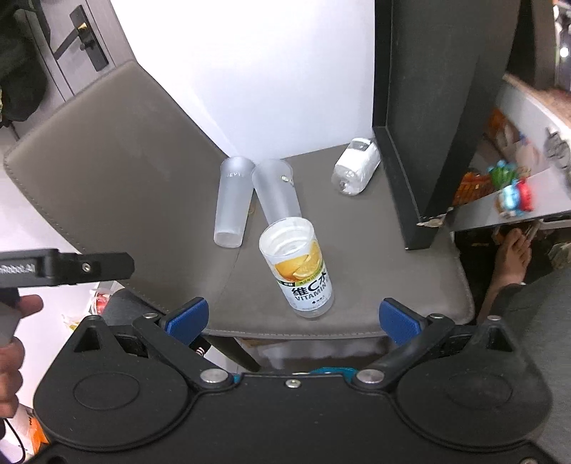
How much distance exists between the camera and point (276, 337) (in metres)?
0.347

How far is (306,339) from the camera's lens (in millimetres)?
335

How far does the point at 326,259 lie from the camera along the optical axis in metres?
0.416

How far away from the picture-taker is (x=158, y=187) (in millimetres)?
387

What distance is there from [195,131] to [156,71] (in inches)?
6.57

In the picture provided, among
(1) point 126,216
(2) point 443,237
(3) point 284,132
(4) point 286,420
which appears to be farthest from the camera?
(3) point 284,132

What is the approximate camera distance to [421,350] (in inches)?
2.68

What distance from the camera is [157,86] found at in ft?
1.336

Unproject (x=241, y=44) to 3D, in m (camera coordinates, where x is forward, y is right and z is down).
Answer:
(0.388, -0.095, -0.365)

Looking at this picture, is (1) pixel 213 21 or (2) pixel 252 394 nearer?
(2) pixel 252 394

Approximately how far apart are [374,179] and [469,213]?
0.216 m

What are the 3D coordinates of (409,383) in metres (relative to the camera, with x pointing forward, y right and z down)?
(0.052, 0.028, 0.034)

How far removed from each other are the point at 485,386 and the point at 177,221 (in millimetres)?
445

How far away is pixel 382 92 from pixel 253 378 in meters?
0.552

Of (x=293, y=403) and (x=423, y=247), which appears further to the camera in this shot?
(x=423, y=247)

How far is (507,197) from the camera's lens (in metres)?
0.186

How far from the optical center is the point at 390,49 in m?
0.362

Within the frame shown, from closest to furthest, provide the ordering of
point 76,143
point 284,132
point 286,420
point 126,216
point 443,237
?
1. point 286,420
2. point 76,143
3. point 126,216
4. point 443,237
5. point 284,132

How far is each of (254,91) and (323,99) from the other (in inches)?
5.59

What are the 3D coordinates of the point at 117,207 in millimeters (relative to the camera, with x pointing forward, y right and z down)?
(299, -234, -44)

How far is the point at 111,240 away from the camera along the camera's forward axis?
0.911 ft

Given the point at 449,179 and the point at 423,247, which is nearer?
the point at 449,179

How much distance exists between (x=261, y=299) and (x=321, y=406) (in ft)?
1.154
